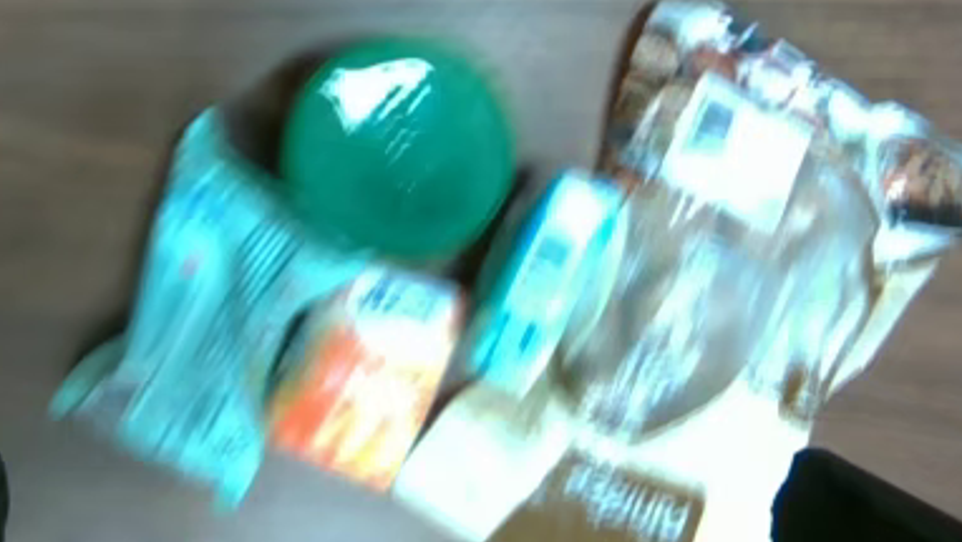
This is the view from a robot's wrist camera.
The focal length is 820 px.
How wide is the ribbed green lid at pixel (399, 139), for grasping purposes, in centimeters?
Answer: 6
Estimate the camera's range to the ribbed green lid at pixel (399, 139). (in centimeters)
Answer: 23
